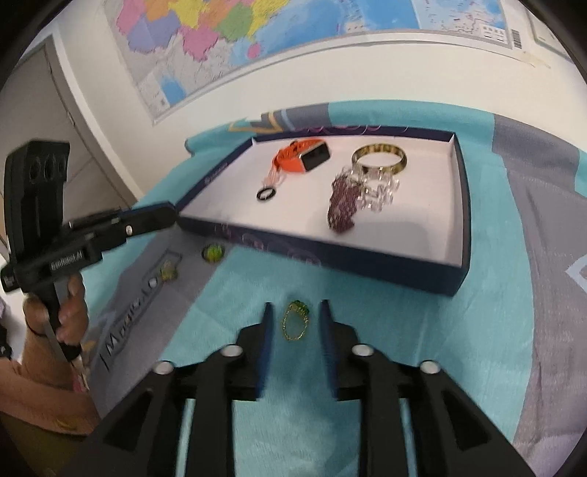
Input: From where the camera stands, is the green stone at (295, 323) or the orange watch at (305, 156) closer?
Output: the green stone
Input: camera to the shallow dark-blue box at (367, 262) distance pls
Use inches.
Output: ~5.1 inches
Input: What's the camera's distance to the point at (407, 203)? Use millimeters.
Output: ~171 millimeters
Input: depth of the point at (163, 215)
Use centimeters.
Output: ~14.9 centimeters
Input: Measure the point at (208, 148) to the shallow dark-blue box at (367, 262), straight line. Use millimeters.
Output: ~526 millimeters
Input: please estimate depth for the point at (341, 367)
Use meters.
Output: ~0.071 meters
